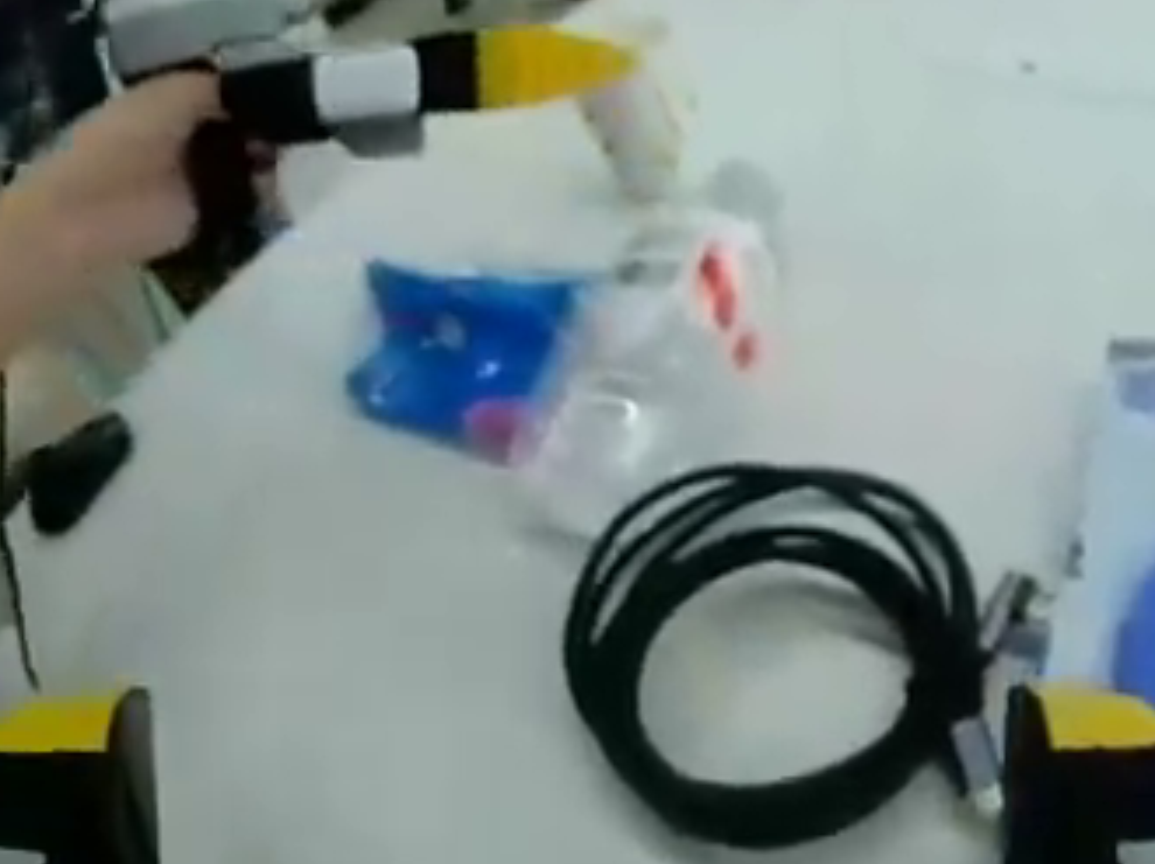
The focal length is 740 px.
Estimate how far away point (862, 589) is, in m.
0.18
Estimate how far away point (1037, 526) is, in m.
0.18
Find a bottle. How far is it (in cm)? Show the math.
Position in the image: (663, 355)
Edges: (585, 311), (745, 391)
Apparent span = sqrt((745 - 585)^2 + (391 - 311)^2) = 179 px
Actual span ≈ 6.1 cm
Distance = focal length * actual span / apparent span = 740 * 6.1 / 179 = 25.2 cm
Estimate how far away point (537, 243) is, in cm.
40.3
